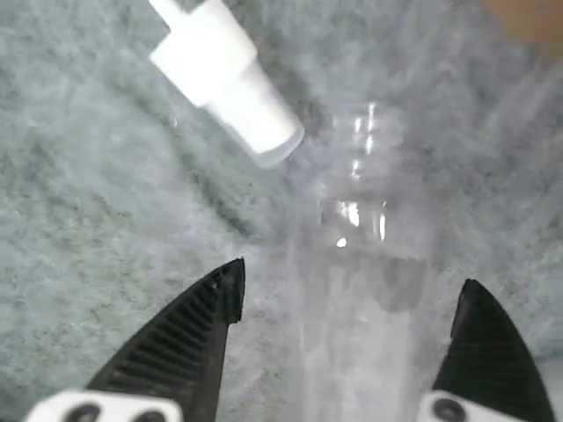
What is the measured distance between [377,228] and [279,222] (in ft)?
0.114

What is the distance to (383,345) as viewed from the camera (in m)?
0.160

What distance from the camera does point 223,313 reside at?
0.372 ft

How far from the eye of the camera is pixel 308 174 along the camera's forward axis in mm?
132

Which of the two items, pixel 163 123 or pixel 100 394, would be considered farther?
pixel 163 123

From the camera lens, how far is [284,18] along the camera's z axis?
11.2 cm

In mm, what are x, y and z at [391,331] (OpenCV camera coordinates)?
(40, 48, 157)

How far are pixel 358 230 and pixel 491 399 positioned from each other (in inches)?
2.77

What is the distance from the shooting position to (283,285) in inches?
5.88

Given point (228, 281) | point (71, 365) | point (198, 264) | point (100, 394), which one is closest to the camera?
point (100, 394)

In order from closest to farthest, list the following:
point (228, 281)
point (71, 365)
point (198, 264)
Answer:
point (228, 281) → point (198, 264) → point (71, 365)

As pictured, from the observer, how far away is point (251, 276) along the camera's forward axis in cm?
14.7

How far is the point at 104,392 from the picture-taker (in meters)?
0.077

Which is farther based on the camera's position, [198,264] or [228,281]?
[198,264]

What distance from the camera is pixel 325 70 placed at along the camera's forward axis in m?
0.118

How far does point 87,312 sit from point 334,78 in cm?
12.6

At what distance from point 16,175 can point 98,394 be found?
3.61 inches

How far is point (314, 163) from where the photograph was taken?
0.130 m

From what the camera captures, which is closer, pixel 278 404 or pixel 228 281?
pixel 228 281

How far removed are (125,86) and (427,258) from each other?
0.116 m

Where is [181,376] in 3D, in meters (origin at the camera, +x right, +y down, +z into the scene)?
(-0.023, 0.036, 0.086)

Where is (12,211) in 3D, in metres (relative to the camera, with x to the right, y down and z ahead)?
(-0.096, 0.000, 0.138)
